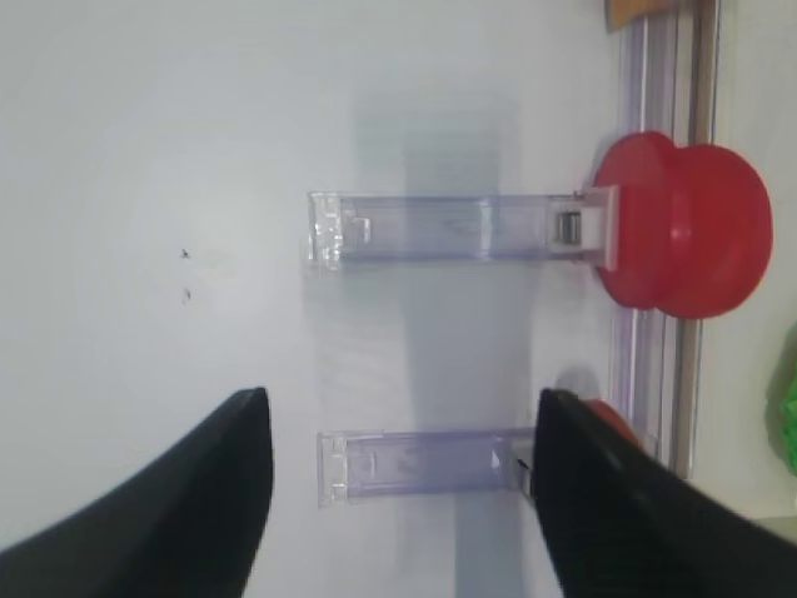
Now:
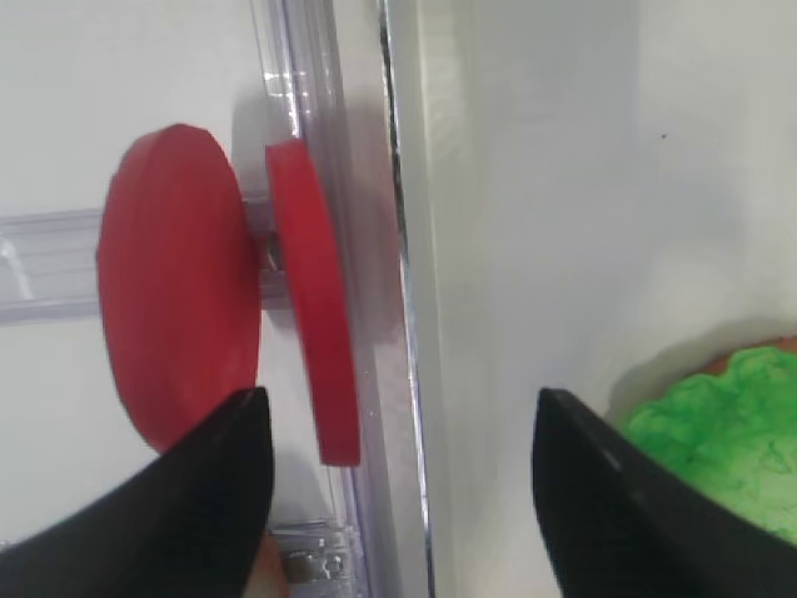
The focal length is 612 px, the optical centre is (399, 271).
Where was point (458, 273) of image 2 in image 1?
hidden
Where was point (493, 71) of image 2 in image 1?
[737, 135]
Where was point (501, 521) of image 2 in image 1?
[713, 424]
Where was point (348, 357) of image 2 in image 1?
[767, 229]
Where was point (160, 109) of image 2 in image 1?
[559, 140]
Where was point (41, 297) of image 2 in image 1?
[461, 247]
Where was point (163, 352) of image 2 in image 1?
[683, 222]
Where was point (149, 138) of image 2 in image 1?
[643, 134]
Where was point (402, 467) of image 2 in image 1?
[657, 380]
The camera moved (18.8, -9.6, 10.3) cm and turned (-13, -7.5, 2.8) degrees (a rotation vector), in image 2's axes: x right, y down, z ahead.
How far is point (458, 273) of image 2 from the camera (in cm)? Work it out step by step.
Match in image 1: hidden, so can't triangulate
Depth by eye ~ 19.8 cm
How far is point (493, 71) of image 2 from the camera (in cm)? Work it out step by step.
Match in image 1: (737, 135)
Lens distortion: small
Without the rotation = (737, 135) rotated by (13, 7.5, -2.8) degrees = (876, -65)
Disparity in x = 876 - 493 = 383 px
Pixels from centre = 876 - 399 = 477 px
Depth = (focal length * move right - pixels from centre * move ahead) / disparity = (612 * 18.8 - 477 * 10.3) / 383 = (11505.6 - 4913.1) / 383 = 6592.5 / 383 = 17.2 cm
